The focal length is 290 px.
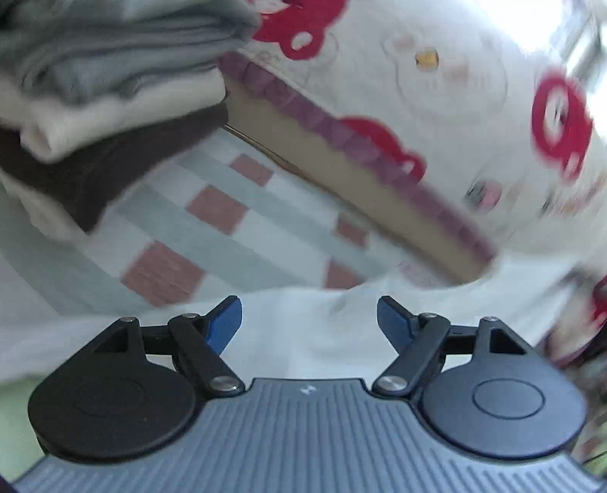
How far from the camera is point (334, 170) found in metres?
0.510

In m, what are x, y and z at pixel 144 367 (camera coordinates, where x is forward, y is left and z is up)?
(0.063, 0.043, -0.033)

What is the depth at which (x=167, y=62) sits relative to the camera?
20.3 cm

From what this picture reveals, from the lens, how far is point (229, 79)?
0.452m

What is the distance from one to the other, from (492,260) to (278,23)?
0.632m

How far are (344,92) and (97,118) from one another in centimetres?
38.7

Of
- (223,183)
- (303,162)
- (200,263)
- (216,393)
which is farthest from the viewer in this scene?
(303,162)

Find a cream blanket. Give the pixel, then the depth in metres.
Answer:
(437, 105), 0.399 metres

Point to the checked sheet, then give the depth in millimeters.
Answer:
(211, 227), 329 millimeters

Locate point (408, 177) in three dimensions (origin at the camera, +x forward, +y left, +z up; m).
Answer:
(0.481, -0.190, 0.125)

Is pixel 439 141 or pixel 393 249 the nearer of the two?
pixel 439 141

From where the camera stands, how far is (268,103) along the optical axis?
1.529 feet

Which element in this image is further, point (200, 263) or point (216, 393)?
point (200, 263)

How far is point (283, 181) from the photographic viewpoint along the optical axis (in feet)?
1.602

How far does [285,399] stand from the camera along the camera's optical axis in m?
0.060

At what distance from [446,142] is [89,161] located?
0.505 meters

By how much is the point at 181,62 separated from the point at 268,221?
24.0 cm

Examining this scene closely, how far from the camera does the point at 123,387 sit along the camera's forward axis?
0.055 m

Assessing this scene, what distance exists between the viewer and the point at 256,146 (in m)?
0.514
